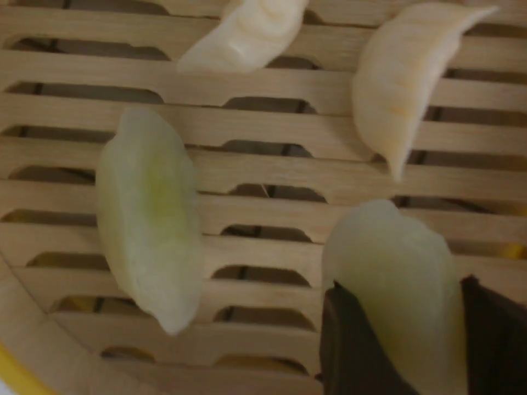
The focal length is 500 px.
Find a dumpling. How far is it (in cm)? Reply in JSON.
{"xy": [410, 50], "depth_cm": 14.4}
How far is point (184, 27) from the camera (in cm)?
16.2
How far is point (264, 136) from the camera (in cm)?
16.3
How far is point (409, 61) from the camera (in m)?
0.143
